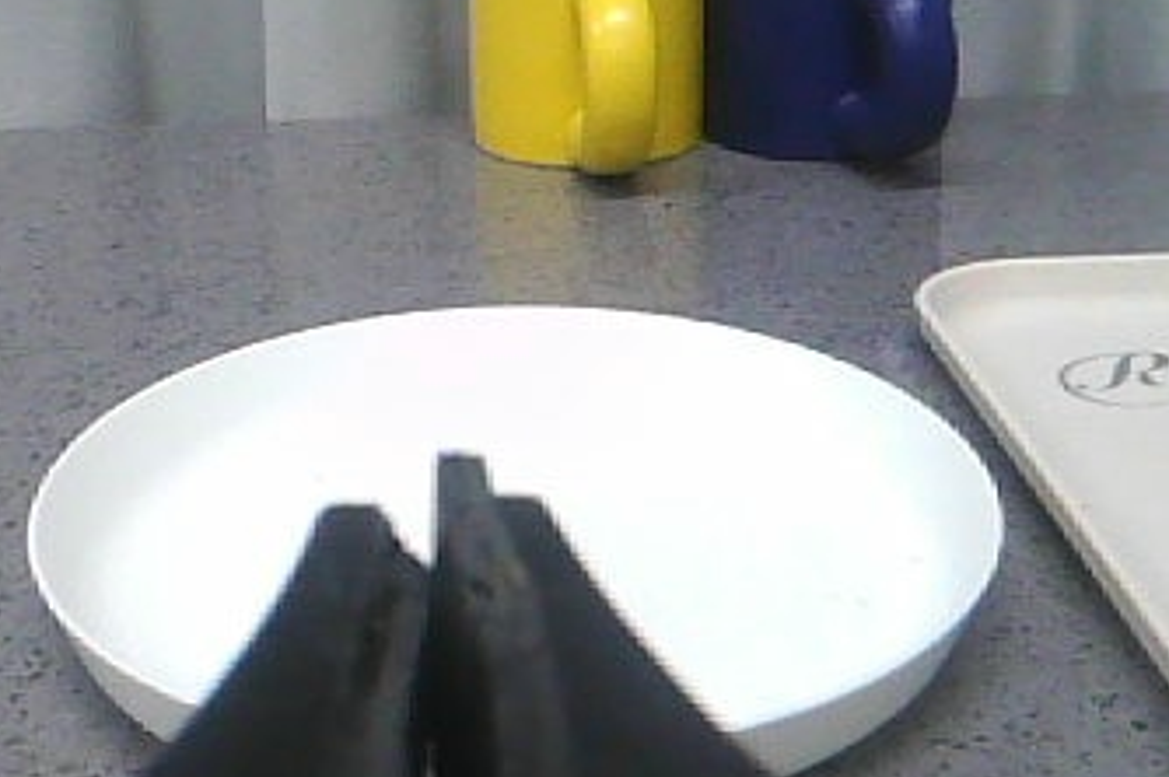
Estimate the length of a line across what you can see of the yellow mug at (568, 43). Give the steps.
Real size ≈ 8.4 cm
Endpoints: (470, 43), (701, 43)
Apparent size = 701 − 470 = 231 px
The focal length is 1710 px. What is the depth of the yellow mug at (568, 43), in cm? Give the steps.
Depth = focal length × real size ÷ apparent size = 1710 × 8.4 ÷ 231 = 62.2 cm
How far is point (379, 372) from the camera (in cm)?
42.2
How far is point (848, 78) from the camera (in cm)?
59.5
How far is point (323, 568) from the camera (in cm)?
10.9
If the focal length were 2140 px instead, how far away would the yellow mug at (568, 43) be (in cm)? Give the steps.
Depth = focal length × real size ÷ apparent size = 2140 × 8.4 ÷ 231 = 77.8 cm
